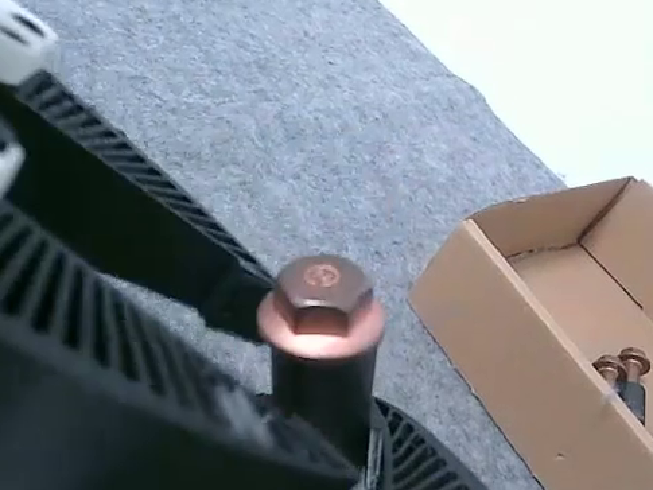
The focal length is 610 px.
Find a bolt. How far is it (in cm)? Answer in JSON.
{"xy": [615, 369], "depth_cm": 36.1}
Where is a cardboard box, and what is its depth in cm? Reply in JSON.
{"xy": [544, 284], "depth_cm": 40.7}
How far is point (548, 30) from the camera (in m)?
0.484
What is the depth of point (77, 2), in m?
0.403
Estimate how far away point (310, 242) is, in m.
0.349
